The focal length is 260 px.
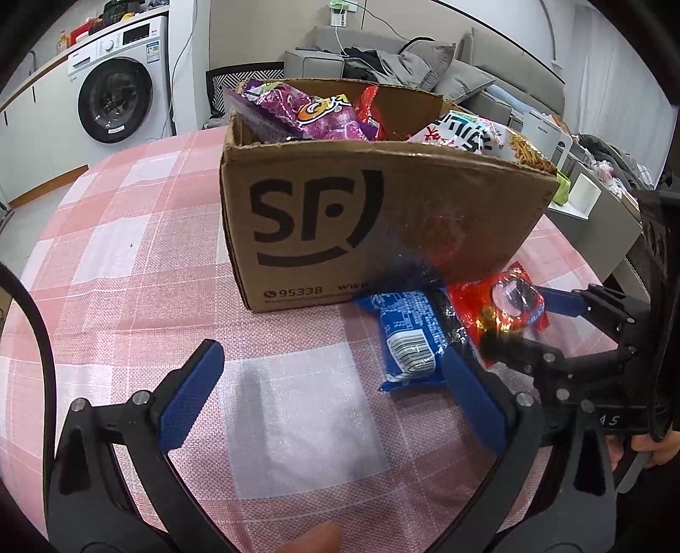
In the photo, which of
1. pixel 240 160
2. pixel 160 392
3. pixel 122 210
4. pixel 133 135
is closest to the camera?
pixel 160 392

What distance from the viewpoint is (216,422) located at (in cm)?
12.7

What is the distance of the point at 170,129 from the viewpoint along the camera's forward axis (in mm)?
1342

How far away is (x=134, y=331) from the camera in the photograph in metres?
0.156

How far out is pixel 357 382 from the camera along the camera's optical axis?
15.8cm

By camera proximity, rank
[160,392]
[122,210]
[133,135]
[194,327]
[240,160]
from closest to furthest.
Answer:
[160,392], [240,160], [194,327], [122,210], [133,135]

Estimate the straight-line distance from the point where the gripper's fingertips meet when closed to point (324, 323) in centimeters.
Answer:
5.5

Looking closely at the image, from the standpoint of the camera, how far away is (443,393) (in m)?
0.155

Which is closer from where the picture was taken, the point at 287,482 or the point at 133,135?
the point at 287,482

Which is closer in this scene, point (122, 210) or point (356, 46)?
point (122, 210)

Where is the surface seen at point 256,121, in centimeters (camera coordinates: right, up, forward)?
(-4.5, 8.8, 13.3)

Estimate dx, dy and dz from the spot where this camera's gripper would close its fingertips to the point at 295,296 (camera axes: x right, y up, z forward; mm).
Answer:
(-26, 16, 51)

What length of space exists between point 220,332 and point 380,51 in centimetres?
213.4

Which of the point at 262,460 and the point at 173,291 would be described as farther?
the point at 173,291

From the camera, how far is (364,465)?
0.393ft

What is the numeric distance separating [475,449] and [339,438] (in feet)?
0.317

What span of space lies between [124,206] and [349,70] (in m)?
1.570

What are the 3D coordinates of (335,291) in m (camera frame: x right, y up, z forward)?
(0.002, -0.016, 0.187)

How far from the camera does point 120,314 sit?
162mm

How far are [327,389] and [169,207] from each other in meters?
0.263

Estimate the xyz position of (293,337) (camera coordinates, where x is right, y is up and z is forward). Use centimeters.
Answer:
(-2.7, -4.8, 17.5)

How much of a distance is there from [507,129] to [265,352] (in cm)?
26.4

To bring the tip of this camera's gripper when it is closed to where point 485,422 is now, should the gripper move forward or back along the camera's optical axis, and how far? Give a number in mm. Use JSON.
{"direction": "back", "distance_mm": 68}

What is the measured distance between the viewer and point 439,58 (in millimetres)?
1352

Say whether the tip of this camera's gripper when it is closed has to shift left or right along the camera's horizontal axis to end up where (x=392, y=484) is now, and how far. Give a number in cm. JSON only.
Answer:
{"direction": "right", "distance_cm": 3.5}

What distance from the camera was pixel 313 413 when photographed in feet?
0.463

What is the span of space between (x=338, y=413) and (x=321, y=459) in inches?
1.26
